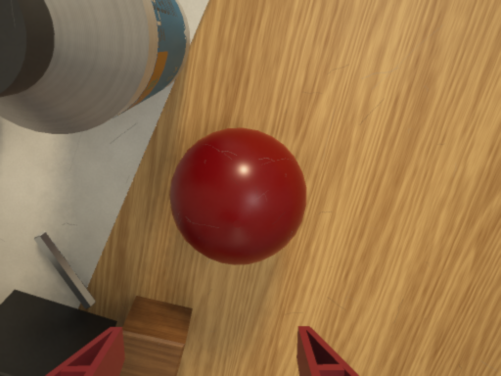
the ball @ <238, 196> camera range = 17.4 cm
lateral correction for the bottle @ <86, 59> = left
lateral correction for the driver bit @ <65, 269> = left
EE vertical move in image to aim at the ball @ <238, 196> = up
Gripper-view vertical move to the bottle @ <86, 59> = up
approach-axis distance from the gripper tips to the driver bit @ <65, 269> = 11.3 cm
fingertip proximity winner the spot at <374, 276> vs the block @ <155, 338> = the block @ <155, 338>
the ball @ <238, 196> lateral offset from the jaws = right by 0.8 cm
